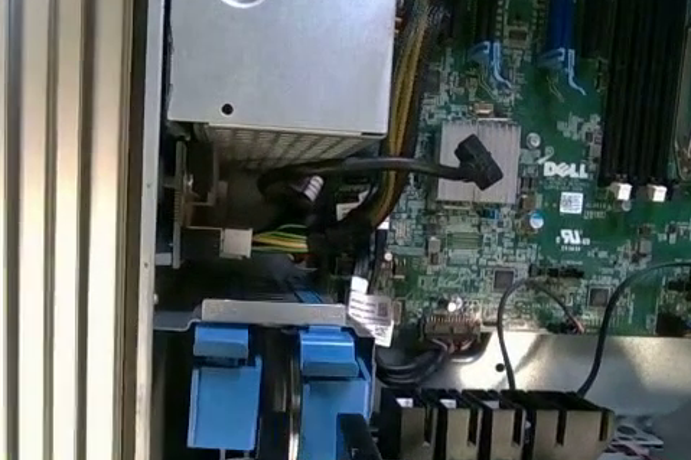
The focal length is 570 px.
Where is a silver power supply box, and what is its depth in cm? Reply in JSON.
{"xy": [282, 15], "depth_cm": 15.6}
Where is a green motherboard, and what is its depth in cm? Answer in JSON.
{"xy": [564, 231], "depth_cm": 32.3}
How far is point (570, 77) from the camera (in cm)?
29.6
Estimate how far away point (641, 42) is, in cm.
30.8
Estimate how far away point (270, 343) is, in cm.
18.5
